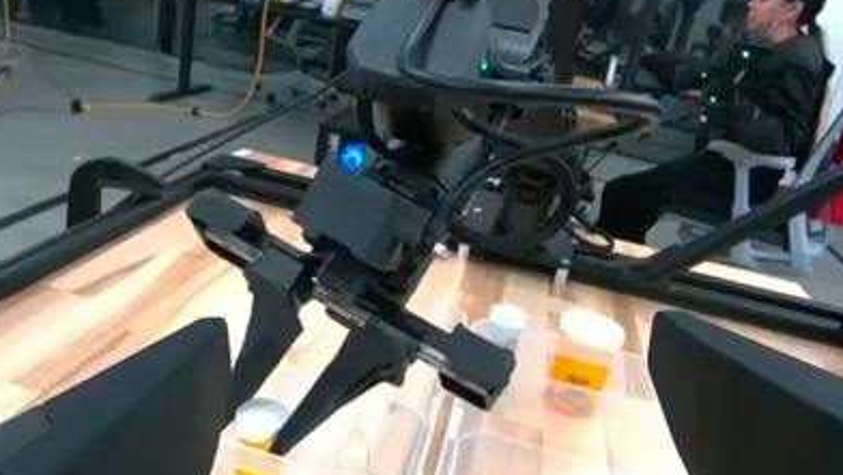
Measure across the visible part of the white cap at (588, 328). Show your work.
Real span: about 4.7 cm
Edge pixels: (559, 320), (623, 339)
Span in the image = sqrt((623 - 559)^2 + (339 - 320)^2) = 67 px
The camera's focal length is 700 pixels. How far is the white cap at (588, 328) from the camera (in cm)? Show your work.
Distance from the camera = focal length * real span / span in the image = 700 * 4.7 / 67 = 49.1 cm
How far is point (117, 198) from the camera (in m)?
0.728
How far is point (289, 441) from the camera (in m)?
0.331
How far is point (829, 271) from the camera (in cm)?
308.8
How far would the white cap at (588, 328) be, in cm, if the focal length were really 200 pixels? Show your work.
Distance from the camera = focal length * real span / span in the image = 200 * 4.7 / 67 = 14.0 cm
